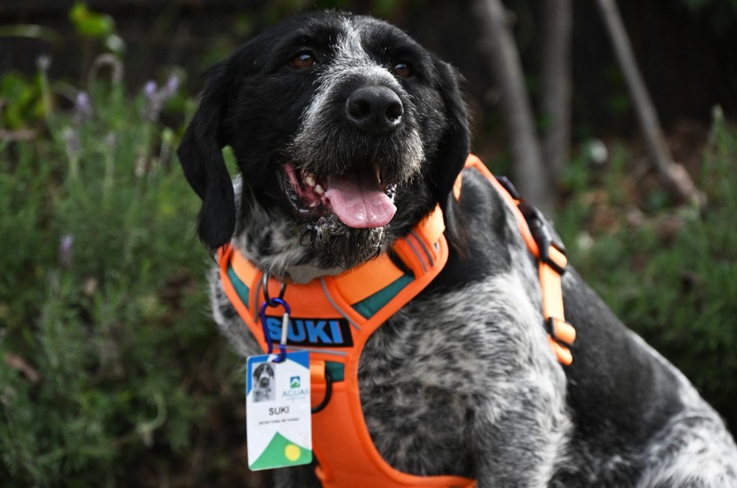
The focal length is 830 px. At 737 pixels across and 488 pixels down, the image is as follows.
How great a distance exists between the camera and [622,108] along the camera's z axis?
21.5 feet

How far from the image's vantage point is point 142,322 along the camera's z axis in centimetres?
346

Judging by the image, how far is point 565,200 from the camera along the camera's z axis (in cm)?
593

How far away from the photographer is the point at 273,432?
230 centimetres

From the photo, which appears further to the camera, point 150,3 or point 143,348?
point 150,3

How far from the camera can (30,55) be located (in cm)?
561

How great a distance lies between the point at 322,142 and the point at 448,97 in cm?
50

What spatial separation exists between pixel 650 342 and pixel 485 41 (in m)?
2.51

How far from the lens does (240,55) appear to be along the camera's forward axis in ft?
7.94

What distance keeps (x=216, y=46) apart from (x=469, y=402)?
4352 mm

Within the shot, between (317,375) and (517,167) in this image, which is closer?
(317,375)

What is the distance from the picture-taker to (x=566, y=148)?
5.95m

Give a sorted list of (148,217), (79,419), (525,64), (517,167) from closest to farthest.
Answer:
(79,419), (148,217), (517,167), (525,64)

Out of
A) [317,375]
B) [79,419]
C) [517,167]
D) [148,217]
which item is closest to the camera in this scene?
[317,375]

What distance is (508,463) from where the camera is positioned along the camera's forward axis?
231 cm

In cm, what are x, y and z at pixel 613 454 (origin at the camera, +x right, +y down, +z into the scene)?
(77, 66, 262)

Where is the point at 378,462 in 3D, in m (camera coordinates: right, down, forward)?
(0.03, 0.62, 2.35)

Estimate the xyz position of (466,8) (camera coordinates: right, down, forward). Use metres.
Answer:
(0.77, -1.83, 6.46)

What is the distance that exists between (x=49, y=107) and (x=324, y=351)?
250 cm

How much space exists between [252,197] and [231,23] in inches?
159

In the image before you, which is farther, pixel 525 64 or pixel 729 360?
pixel 525 64

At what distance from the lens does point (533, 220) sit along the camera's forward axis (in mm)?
2666

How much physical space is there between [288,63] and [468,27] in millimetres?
4489
